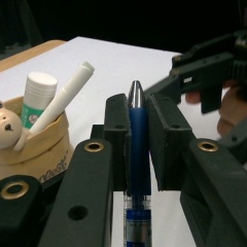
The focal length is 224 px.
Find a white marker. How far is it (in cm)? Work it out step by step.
Location: (65, 97)
Endpoints: (34, 134), (90, 65)
Size in the image = √((90 − 34)² + (134 − 65)²) = 89 px
Actual size ≈ 7.1 cm
Distance = focal length × actual size ÷ size in the image = 224 × 7.1 ÷ 89 = 17.9 cm
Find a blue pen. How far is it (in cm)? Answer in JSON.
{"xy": [138, 139], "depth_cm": 9.6}
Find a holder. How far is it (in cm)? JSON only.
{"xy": [32, 154], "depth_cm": 17.8}
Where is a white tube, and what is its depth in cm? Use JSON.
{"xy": [39, 91], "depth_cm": 18.8}
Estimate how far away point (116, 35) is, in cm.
99.6
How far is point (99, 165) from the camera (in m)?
0.064
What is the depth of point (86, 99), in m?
0.364
